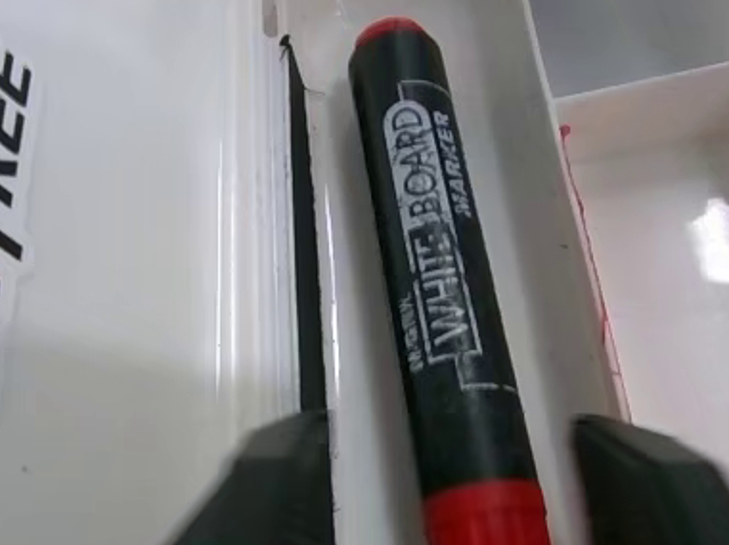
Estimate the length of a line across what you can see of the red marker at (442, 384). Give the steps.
Real size ≈ 1.5 cm
Endpoints: (404, 392), (513, 371)
Apparent size = √((513 − 404)² + (392 − 371)²) = 111 px
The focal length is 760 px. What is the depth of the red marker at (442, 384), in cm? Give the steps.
Depth = focal length × real size / apparent size = 760 × 1.5 / 111 = 10.3 cm
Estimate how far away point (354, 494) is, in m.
0.11
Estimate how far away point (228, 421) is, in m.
0.11
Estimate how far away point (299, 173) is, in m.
0.14
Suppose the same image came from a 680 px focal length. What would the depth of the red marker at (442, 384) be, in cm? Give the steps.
Depth = focal length × real size / apparent size = 680 × 1.5 / 111 = 9.2 cm
